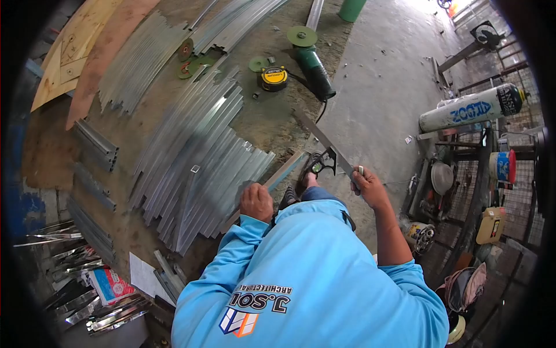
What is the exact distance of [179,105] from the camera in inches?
20.41

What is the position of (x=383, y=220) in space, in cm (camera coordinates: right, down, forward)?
(26.7, 12.1, 38.4)

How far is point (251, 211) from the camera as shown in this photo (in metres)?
0.450

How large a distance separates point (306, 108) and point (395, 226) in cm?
44.1

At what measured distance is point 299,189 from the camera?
1.252 metres

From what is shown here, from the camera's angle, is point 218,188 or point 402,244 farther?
point 218,188

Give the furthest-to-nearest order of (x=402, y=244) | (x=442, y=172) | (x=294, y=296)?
(x=442, y=172) → (x=402, y=244) → (x=294, y=296)

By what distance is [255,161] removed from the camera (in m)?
0.540

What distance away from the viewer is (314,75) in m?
0.519

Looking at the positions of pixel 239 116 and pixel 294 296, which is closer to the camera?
pixel 294 296

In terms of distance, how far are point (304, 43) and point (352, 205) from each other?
1233 mm

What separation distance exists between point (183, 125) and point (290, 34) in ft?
1.526

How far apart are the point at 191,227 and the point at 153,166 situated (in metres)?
0.251

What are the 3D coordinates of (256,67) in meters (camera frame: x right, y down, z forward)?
(-0.076, -0.372, 0.552)

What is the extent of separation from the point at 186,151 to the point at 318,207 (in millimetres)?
460

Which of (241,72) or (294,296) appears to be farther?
(241,72)

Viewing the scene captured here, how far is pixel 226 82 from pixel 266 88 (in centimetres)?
13.9

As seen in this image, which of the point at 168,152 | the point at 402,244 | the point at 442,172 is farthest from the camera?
the point at 442,172

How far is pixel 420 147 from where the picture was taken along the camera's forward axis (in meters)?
1.291

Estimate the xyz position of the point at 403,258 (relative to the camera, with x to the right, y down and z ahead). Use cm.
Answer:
(31.1, 21.2, 32.3)

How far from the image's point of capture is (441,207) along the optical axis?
42.13 inches

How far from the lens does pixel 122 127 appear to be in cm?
52.5

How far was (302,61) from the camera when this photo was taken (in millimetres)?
527
